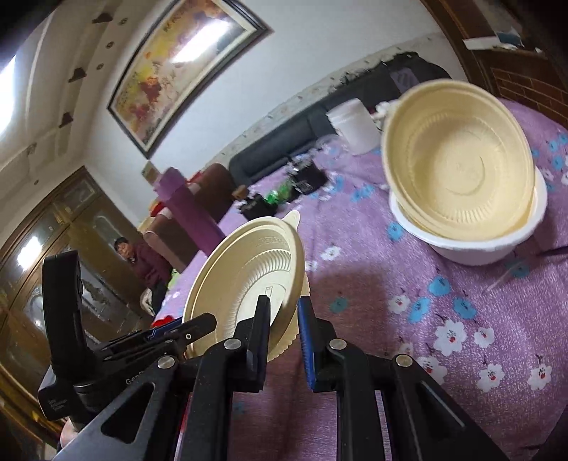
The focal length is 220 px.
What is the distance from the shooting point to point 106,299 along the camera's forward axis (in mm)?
2298

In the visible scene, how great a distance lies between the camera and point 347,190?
32.9cm

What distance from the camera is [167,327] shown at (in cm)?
18.4

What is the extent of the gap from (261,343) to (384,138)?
0.192 metres

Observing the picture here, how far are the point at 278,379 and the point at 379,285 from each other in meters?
0.129

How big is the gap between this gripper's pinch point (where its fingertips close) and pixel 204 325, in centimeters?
9.3

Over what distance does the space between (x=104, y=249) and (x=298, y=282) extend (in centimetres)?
350.0

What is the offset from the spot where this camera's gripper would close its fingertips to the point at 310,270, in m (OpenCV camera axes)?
(0.035, -0.004, 0.134)

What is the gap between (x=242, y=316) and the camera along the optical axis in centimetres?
21.2

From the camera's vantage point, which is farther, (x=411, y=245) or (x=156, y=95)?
(x=156, y=95)

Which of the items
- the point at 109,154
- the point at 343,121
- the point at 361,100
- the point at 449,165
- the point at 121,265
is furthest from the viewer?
the point at 121,265

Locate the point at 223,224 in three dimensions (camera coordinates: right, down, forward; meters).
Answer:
(-0.177, -0.061, 0.662)

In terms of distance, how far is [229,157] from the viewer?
1.926m

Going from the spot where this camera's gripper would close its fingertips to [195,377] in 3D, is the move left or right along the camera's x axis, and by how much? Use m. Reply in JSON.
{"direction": "left", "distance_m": 0.032}

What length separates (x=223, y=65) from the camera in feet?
4.230

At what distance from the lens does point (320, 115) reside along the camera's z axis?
4.151 ft

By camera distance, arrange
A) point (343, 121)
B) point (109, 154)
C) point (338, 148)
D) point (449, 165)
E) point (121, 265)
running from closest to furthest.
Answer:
point (449, 165)
point (343, 121)
point (338, 148)
point (109, 154)
point (121, 265)

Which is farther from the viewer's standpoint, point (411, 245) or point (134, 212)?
point (134, 212)

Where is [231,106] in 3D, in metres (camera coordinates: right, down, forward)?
(-0.422, -1.180, 1.564)

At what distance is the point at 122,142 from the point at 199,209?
2.714m

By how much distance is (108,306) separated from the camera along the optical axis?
228.9 cm

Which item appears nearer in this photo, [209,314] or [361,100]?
[209,314]

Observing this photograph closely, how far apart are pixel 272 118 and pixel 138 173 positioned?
195.1 centimetres

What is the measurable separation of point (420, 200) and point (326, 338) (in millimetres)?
161

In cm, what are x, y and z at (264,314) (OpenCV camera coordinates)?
(-0.8, 3.5, 10.6)

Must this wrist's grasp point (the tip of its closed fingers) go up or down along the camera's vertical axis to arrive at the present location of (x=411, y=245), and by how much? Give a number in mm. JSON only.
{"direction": "up", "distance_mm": 35}

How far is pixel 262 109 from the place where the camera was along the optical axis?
60.77 inches
